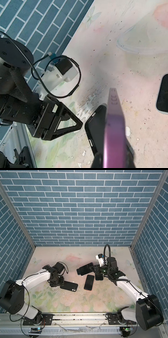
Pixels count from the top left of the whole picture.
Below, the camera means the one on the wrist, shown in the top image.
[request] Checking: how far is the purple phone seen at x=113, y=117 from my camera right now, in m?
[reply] 0.069 m.
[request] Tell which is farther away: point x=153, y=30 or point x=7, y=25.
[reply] Point x=7, y=25.
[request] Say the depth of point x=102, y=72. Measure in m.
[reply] 0.467 m.
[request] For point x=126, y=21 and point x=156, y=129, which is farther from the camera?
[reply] Point x=126, y=21.
